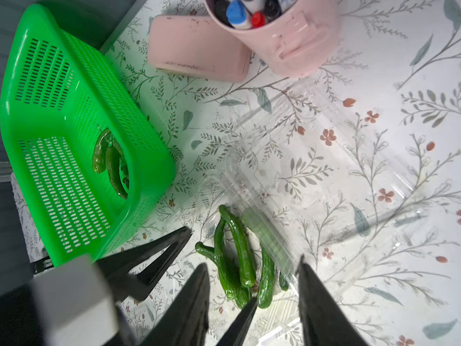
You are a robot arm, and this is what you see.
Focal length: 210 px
the pink case near (193, 49) offset from fingertips along pointing direction - 243 millimetres
axial distance tip to the container near (294, 42) - 124 millimetres
shift to point the jaws at the container near (294, 42) - right 30 millimetres / up 89 millimetres
the pink case near (193, 49) offset from gripper (L/R) - left 84 millimetres
the pink case near (193, 49) offset above or below gripper aim (wrist camera) - up 83 millimetres
